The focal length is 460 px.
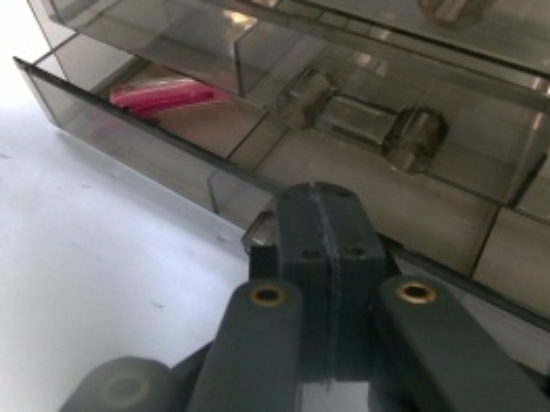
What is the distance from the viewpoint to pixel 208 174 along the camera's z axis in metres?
0.128

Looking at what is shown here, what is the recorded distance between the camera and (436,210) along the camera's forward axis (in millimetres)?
131

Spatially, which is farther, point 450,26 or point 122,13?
point 122,13

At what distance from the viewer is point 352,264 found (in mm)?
74

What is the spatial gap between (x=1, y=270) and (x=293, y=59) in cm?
10.8

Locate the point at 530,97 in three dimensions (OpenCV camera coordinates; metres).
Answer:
(0.045, -0.019, 0.079)

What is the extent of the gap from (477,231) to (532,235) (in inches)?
0.70

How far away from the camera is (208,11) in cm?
10.5

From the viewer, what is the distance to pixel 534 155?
0.087m

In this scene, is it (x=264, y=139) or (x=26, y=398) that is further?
(x=264, y=139)

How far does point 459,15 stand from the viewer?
6.4 centimetres

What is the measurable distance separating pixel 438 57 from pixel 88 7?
10.1cm

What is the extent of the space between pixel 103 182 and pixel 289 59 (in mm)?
84

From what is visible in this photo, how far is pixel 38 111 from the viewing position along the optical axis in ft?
0.575

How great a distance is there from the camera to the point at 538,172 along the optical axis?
0.292ft

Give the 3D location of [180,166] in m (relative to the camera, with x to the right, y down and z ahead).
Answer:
(-0.028, -0.012, 0.137)

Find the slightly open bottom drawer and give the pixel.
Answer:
(145, 136)

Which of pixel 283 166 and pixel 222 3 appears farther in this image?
pixel 283 166
